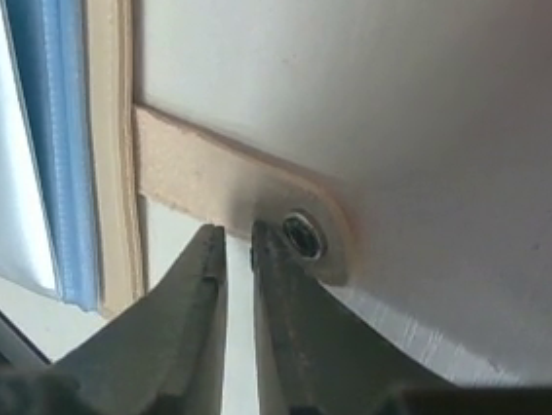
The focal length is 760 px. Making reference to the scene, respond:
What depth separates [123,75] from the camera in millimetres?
160

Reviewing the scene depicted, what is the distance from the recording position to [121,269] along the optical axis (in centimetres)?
18.6

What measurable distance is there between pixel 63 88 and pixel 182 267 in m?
0.070

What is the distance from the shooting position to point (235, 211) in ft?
0.521

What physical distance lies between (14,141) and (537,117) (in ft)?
0.395

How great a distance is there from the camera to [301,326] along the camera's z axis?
0.094 m

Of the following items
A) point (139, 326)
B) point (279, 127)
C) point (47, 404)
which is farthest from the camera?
point (279, 127)

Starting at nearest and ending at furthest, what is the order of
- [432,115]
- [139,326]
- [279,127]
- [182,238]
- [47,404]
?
[47,404]
[139,326]
[432,115]
[279,127]
[182,238]

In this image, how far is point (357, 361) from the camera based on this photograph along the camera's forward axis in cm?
8.3

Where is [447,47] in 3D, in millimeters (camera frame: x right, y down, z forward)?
(27, -25, 117)

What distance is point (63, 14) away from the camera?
15.8cm

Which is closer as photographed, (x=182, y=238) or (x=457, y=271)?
(x=457, y=271)

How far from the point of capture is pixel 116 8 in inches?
6.00

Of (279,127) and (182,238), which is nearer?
(279,127)

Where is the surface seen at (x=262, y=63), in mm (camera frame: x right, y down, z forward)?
(-3, -27, 141)

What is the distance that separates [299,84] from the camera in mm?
137

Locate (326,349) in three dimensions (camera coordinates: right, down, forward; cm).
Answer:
(0.6, 1.6, 8.7)

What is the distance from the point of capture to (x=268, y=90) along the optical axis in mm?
142

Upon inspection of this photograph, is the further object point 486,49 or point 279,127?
point 279,127

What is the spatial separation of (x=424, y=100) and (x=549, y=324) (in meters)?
0.041

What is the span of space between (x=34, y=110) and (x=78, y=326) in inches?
2.86

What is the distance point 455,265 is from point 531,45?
41 mm

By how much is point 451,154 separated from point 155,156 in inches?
2.78
